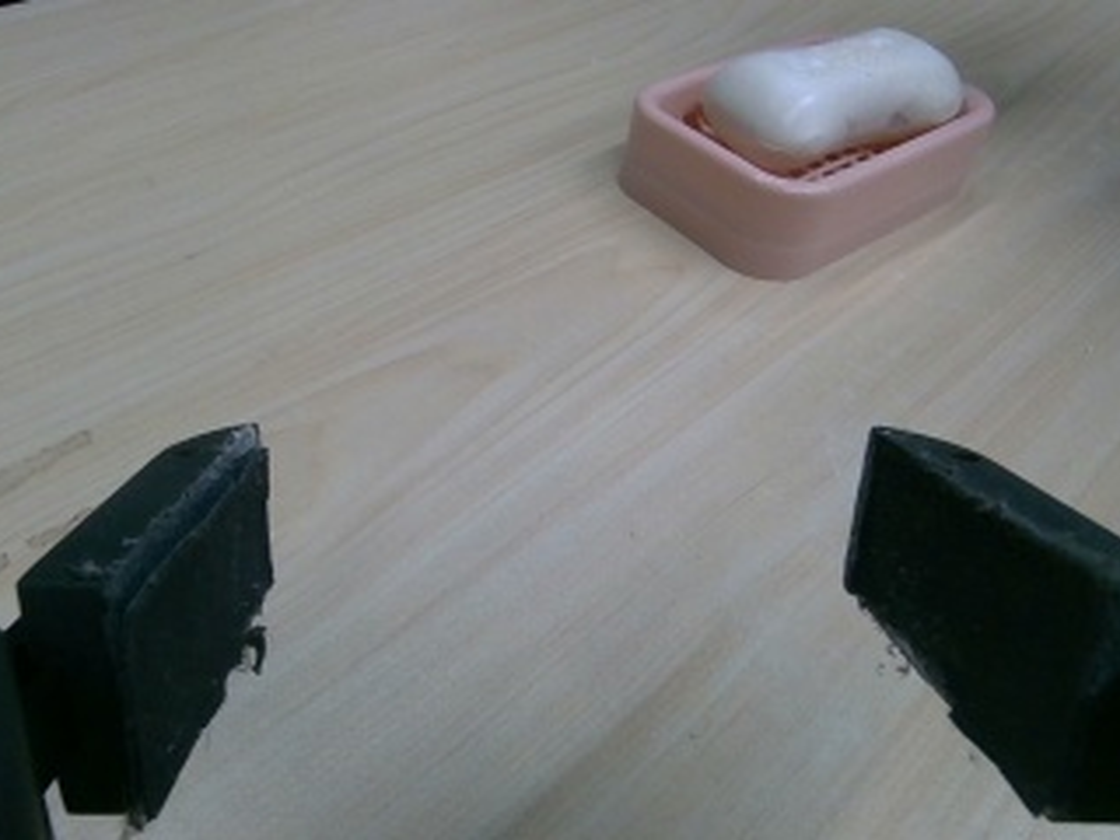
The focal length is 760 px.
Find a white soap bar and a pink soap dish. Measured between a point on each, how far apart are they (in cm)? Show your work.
White soap bar: at (810, 99), depth ≈ 24.8 cm
Pink soap dish: at (775, 222), depth ≈ 24.7 cm
Gap across the image ≈ 4.3 cm
Depth gap = 24.8 − 24.7 = 0.1 cm
Distance = √(gap across the image² + depth gap²) = √(4.3² + 0.1²) = 4.3 cm
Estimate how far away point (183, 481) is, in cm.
7.9
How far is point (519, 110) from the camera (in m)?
0.329
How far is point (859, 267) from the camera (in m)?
0.266
